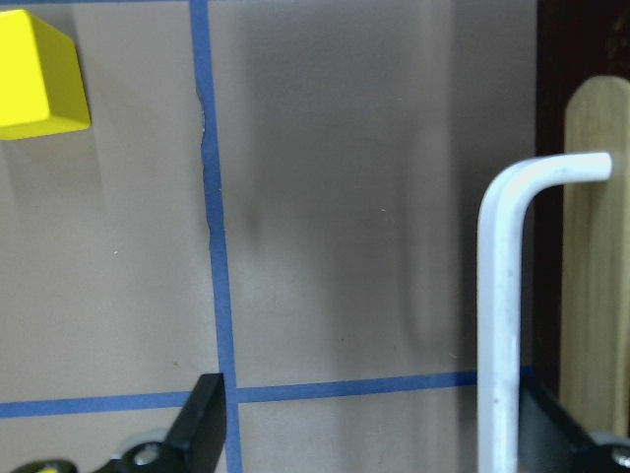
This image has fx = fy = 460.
> How far does the camera sit from the white bent handle located at (499, 295), in cm? No need to be exact. Don't use digits.
fifteen centimetres
> Could you estimate how far pixel (105, 113) is from the camera, in cm? No need to be exact. Don't use digits.
twenty-six centimetres
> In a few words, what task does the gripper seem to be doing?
Reaching for or pulling a handle
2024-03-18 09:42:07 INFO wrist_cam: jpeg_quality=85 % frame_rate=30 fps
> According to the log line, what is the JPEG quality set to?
The JPEG quality is set to 85 %.
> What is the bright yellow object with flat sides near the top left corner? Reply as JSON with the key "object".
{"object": "block"}
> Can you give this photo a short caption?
Gripper at a white handle above a taped grey surface
